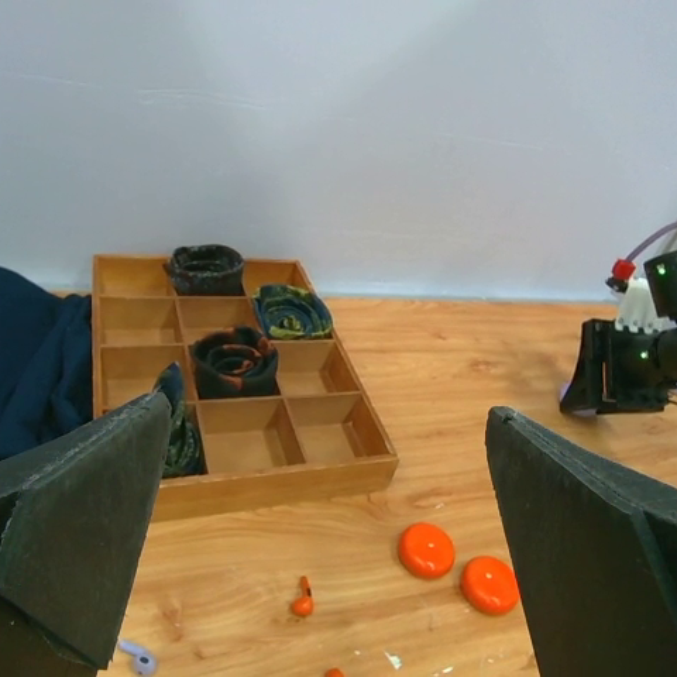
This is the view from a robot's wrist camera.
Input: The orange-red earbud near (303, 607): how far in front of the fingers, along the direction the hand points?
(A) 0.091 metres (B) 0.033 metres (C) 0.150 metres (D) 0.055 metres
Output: (B)
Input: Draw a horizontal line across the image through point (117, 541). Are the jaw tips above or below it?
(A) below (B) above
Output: (B)
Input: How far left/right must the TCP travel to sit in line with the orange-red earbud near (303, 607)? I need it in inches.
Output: Left: 0.7 inches
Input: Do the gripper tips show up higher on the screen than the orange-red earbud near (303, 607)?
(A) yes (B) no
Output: (A)
